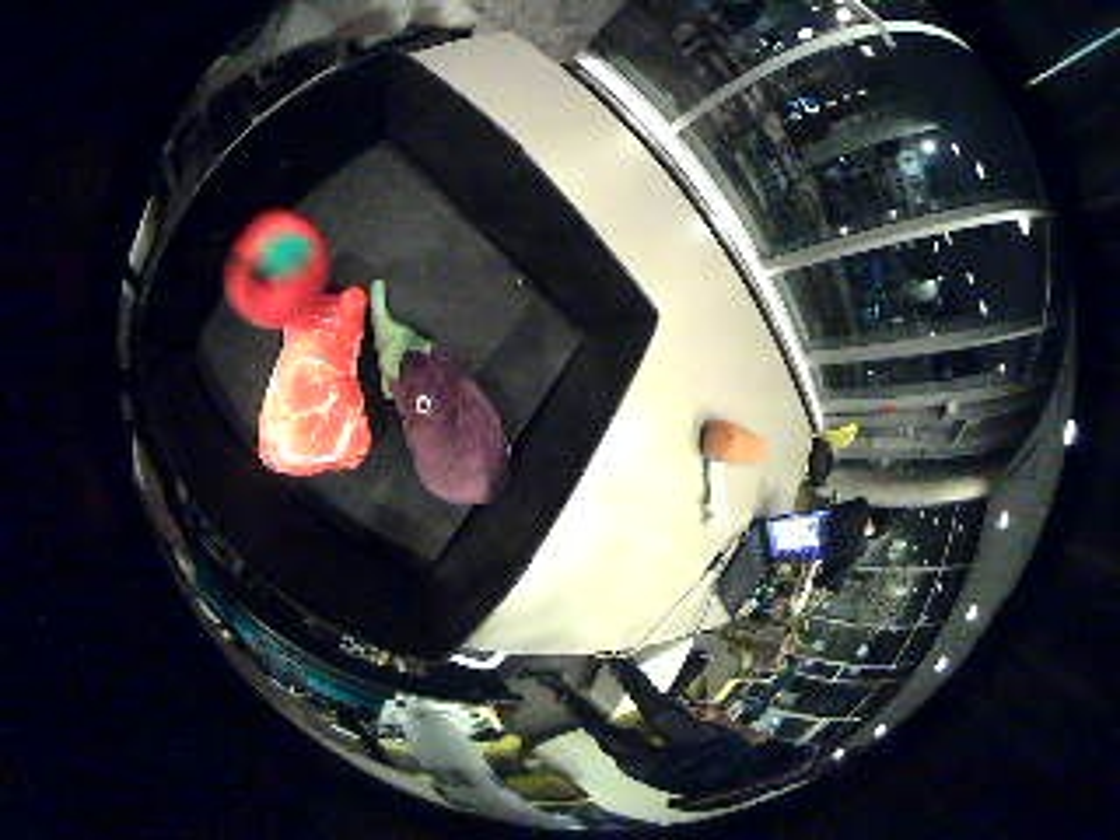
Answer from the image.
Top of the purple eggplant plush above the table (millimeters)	90
